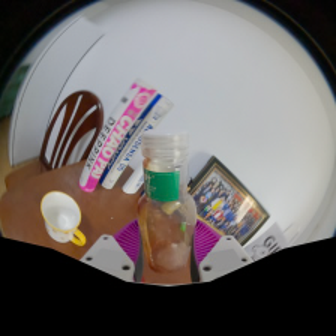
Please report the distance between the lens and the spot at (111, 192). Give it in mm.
Roughly 469 millimetres from the viewpoint.

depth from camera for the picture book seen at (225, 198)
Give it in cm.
Close to 64.6 centimetres.

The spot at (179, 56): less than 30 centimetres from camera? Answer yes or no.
no

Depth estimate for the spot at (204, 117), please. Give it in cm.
Roughly 62.1 centimetres.

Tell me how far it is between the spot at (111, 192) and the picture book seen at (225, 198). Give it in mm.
Looks like 561 millimetres.

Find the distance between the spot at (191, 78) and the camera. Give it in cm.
I'd say 57.7 centimetres.

